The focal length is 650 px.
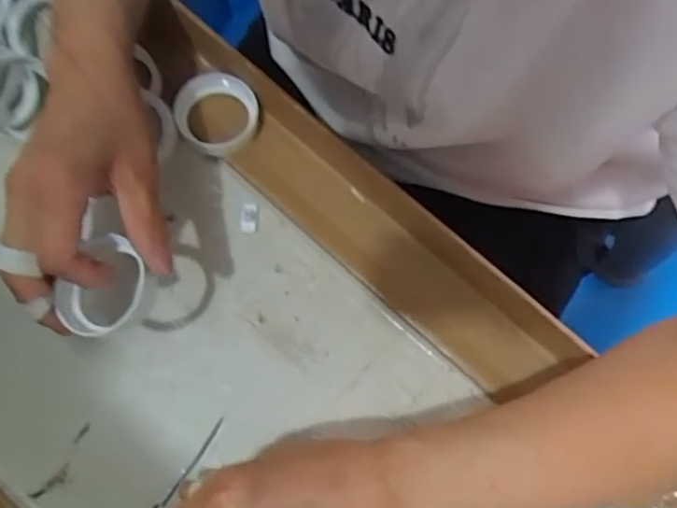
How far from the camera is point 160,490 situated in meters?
0.38

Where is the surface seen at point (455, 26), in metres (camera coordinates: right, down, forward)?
(0.050, -0.096, 0.273)

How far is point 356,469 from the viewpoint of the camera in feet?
1.01

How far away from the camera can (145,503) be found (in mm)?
378

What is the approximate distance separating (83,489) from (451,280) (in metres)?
0.25

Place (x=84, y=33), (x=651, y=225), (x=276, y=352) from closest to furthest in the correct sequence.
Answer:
(x=84, y=33)
(x=276, y=352)
(x=651, y=225)

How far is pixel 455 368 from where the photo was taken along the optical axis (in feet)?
1.31

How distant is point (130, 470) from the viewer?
0.39 m

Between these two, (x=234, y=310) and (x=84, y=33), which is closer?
(x=84, y=33)

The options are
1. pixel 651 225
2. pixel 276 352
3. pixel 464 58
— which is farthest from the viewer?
pixel 651 225

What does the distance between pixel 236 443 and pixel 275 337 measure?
0.07 metres

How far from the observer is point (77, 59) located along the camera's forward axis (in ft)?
1.15

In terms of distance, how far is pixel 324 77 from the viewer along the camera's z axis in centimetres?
43.9

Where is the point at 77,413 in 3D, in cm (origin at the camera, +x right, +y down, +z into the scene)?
(-15.6, 9.5, 39.3)

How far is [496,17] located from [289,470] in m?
0.22

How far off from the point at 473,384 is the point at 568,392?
0.336 ft

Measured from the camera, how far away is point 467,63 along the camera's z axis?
280 mm

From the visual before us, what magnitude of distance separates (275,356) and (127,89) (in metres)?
0.18

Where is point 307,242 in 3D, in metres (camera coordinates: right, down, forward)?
(-0.020, -0.008, 0.428)

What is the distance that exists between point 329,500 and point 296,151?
9.19 inches

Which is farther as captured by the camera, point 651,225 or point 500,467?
point 651,225

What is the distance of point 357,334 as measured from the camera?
16.17 inches

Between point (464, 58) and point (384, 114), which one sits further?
point (384, 114)
